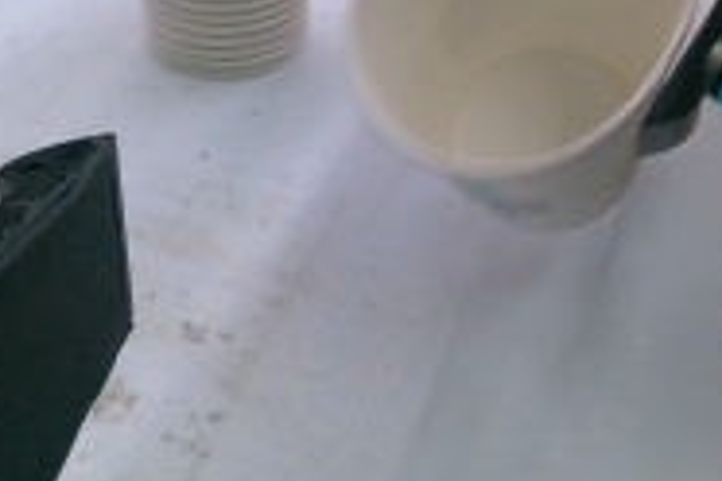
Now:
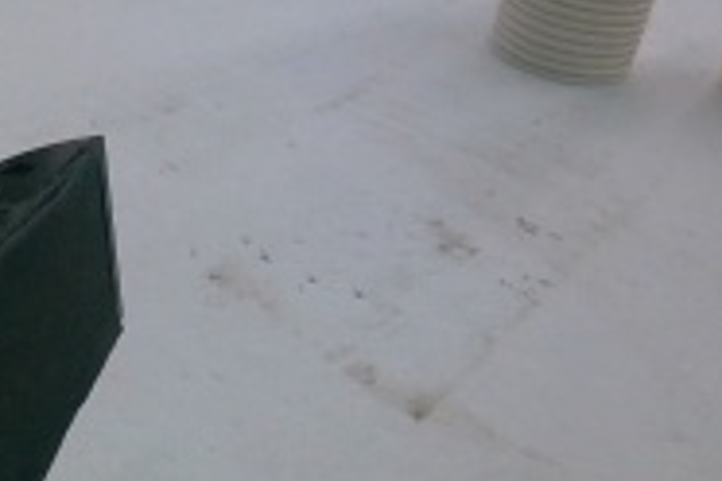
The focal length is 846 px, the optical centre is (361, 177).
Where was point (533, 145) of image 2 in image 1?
[200, 196]
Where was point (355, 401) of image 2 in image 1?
out of view
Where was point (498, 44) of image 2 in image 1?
[155, 49]
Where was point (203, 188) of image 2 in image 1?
out of view
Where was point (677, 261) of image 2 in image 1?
[361, 320]
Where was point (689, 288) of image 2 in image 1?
[374, 357]
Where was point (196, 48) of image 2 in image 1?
out of view
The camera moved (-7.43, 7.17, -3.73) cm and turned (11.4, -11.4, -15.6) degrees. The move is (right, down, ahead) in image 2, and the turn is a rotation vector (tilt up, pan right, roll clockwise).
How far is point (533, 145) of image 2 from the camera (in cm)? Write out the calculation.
In image 1: (200, 196)
Lens distortion: small
Without the rotation = (200, 196) rotated by (-11.4, 11.4, 15.6) degrees = (345, 342)
Shift in y = 342 - 145 = 197 px
Pixels from centre = 342 - 177 = 165 px
Depth = (focal length * move down - pixels from centre * move ahead) / shift = (846 * 7.17 - 165 * (-3.73)) / 197 = (6065.82 - (-615.45)) / 197 = 6681.27 / 197 = 33.9 cm
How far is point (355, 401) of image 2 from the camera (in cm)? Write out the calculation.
In image 1: out of view, so can't triangulate
Depth: about 20.7 cm
